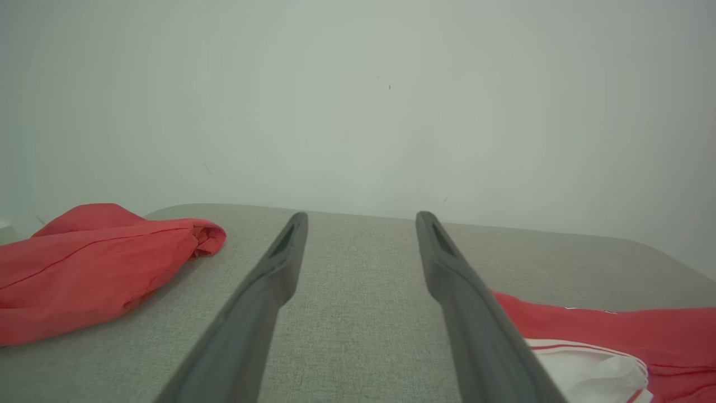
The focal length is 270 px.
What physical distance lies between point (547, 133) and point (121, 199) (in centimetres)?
108.4

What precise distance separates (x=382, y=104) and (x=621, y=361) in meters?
0.574

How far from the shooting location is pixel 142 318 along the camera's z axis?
25.3 cm

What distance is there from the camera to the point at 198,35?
548 mm

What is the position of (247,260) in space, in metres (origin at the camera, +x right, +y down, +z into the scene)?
(-0.143, 0.061, 0.347)

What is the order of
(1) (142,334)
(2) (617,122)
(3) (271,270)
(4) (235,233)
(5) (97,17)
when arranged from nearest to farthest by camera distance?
(3) (271,270), (1) (142,334), (4) (235,233), (5) (97,17), (2) (617,122)

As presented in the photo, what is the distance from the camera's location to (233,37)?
554mm

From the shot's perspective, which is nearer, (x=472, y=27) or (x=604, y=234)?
(x=472, y=27)

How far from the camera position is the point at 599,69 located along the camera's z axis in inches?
23.61

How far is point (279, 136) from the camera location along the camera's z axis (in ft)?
2.075

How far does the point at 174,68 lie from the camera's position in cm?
56.8

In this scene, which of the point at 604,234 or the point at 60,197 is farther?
the point at 604,234

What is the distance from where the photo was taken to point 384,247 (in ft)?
1.347

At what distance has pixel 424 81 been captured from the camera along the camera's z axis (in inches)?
23.71

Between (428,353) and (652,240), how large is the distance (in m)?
0.978

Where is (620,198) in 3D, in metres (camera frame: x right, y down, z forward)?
(0.725, -0.038, 0.721)

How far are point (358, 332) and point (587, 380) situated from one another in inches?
8.08

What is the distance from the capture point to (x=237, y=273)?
0.321m

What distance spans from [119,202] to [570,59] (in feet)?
3.764

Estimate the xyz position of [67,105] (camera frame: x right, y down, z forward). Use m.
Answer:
(-0.671, -0.247, 0.581)

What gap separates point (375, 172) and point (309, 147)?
0.556 ft

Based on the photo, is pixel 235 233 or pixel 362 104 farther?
pixel 362 104

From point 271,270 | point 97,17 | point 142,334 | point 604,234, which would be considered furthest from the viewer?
point 604,234
